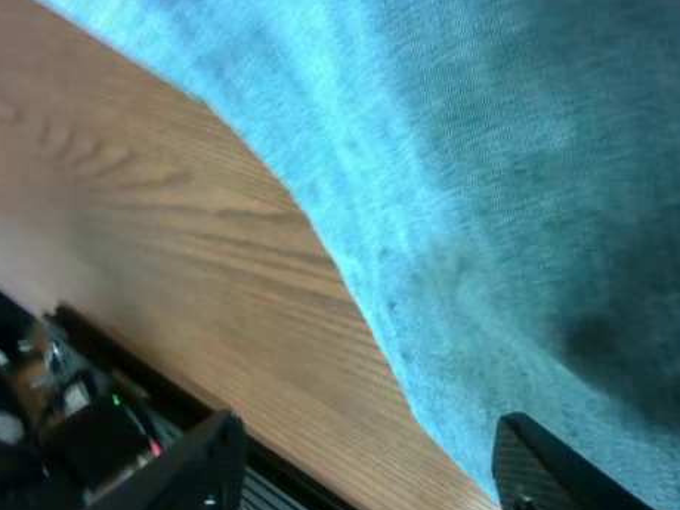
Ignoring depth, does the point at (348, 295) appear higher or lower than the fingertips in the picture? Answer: higher
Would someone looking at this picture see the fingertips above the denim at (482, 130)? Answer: no
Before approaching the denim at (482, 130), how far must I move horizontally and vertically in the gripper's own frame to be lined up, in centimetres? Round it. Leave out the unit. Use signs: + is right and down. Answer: [+3, -5]
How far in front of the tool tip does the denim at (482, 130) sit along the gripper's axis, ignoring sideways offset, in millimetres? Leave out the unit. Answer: 65
